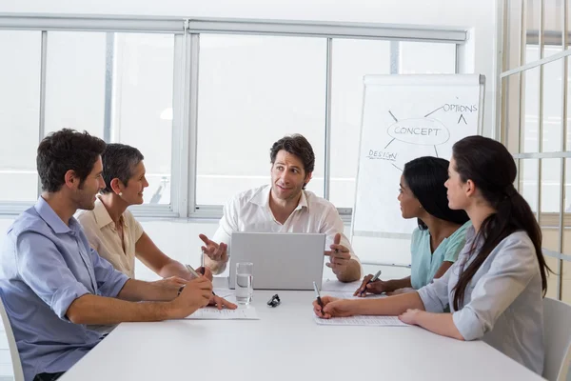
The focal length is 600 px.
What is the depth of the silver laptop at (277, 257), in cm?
220.3
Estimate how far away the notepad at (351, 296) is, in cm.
220.7
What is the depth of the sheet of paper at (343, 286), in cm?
242.6
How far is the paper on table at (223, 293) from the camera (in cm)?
218.2
